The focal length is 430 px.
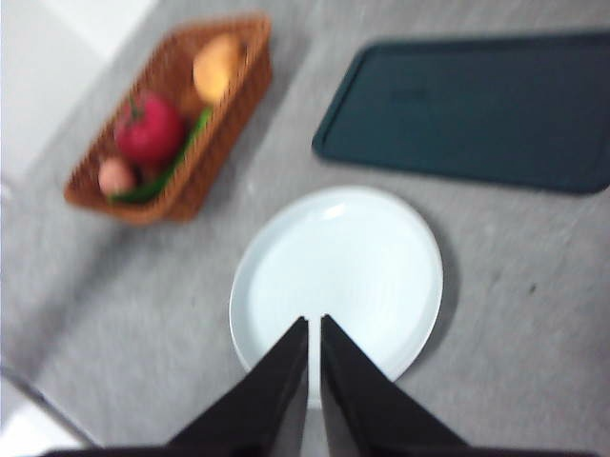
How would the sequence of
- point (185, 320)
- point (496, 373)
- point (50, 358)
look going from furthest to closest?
point (50, 358)
point (185, 320)
point (496, 373)

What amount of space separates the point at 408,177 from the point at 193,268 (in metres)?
0.237

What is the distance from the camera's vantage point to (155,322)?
439 mm

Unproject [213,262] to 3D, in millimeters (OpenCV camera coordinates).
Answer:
(-102, 36, 443)

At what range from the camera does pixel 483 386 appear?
0.933 ft

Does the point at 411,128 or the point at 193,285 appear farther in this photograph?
the point at 193,285

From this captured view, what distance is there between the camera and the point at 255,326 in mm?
378

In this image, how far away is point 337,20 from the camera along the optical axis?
1.790 ft

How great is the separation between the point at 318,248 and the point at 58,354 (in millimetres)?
324

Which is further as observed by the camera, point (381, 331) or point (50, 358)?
point (50, 358)

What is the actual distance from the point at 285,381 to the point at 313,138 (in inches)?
15.43

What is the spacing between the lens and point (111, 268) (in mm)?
509

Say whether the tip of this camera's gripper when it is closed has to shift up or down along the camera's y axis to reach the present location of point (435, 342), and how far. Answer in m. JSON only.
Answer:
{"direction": "down", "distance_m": 0.053}

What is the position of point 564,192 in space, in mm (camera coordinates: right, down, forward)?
(185, -26, 318)

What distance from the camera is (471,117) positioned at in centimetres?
38.3

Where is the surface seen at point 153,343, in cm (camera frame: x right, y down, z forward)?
(-15.7, 11.5, 42.7)

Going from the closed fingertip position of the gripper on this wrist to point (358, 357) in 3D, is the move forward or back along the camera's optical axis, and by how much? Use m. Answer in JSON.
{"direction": "back", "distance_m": 0.029}

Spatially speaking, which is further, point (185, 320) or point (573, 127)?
point (185, 320)

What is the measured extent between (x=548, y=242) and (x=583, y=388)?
0.328 feet

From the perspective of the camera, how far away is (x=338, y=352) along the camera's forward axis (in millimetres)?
97

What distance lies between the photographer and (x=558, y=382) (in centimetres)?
26.8

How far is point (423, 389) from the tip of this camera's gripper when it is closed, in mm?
209

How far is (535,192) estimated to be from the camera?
330mm

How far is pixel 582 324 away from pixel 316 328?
18.7 centimetres

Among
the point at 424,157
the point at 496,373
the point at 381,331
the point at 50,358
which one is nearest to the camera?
the point at 496,373

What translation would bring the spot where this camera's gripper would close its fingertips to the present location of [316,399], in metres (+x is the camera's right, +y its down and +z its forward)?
(0.002, 0.097, 0.193)

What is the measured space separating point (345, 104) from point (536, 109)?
7.37 inches
